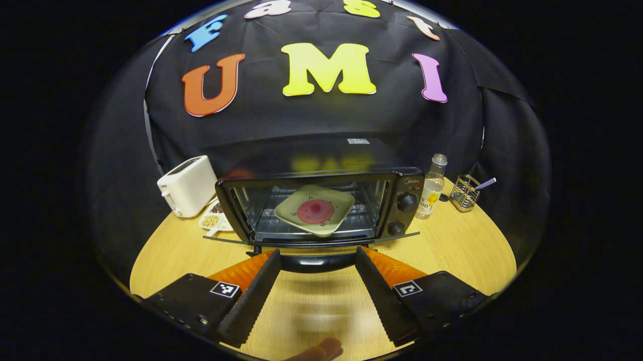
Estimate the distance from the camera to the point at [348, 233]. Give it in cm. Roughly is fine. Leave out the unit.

29

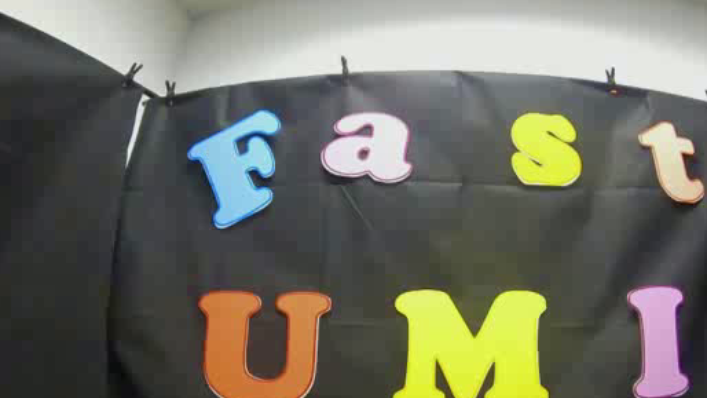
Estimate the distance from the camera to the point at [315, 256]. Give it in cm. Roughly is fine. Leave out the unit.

97

